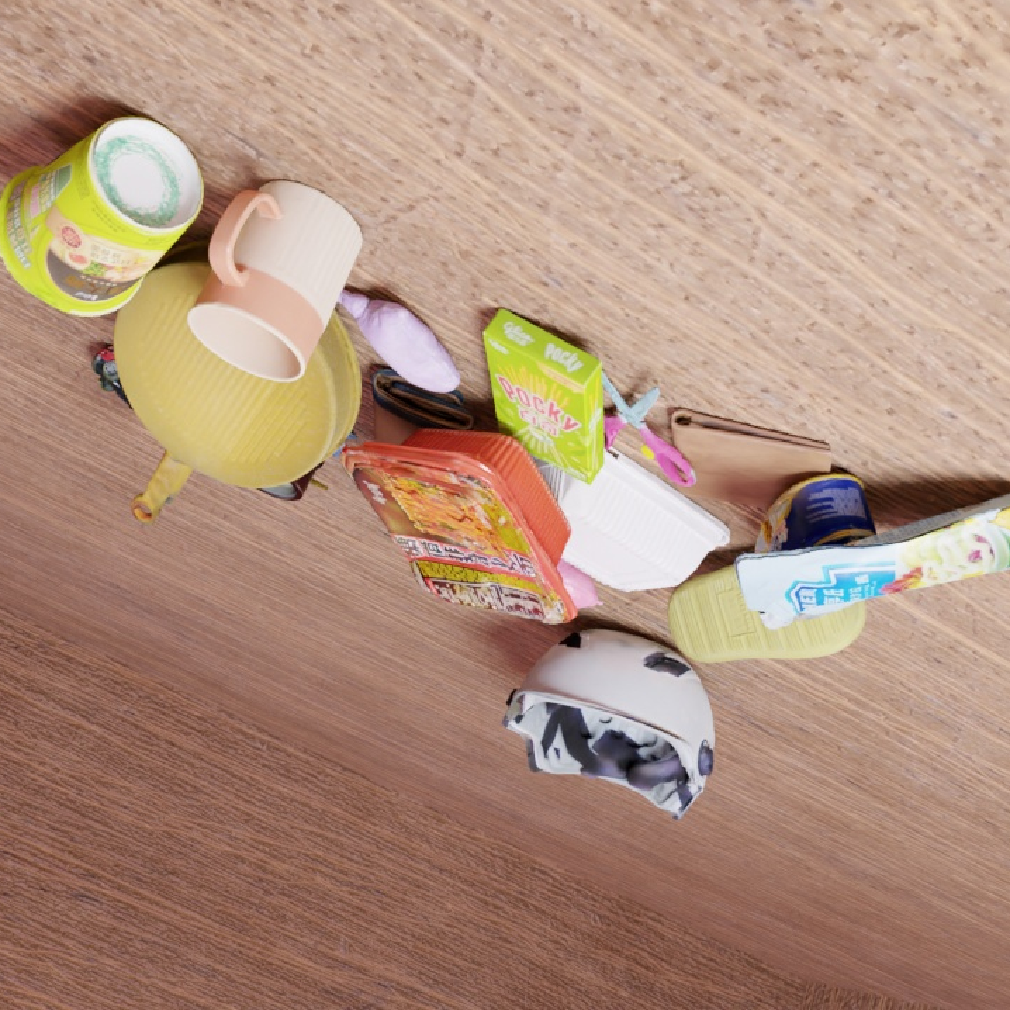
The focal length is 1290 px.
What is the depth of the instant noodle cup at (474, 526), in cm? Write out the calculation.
Edges: (426, 428), (549, 624)
Actual size ~ 18.1 cm
Apparent size = sqrt((549 - 426)**2 + (624 - 428)**2) = 231 px
Depth = focal length * actual size / apparent size = 1290 * 18.1 / 231 = 101.1 cm
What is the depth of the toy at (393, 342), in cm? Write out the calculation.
Edges: (352, 291), (442, 393)
Actual size ~ 10.0 cm
Apparent size = sqrt((442 - 352)**2 + (393 - 291)**2) = 136 px
Depth = focal length * actual size / apparent size = 1290 * 10.0 / 136 = 94.9 cm
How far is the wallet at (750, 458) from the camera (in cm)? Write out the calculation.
Edges: (669, 426), (832, 466)
Actual size ~ 12.2 cm
Apparent size = sqrt((832 - 669)**2 + (466 - 426)**2) = 168 px
Depth = focal length * actual size / apparent size = 1290 * 12.2 / 168 = 93.7 cm
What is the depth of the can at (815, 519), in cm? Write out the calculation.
Edges: (754, 549), (875, 528)
Actual size ~ 9.1 cm
Apparent size = sqrt((875 - 754)**2 + (549 - 528)**2) = 123 px
Depth = focal length * actual size / apparent size = 1290 * 9.1 / 123 = 95.4 cm
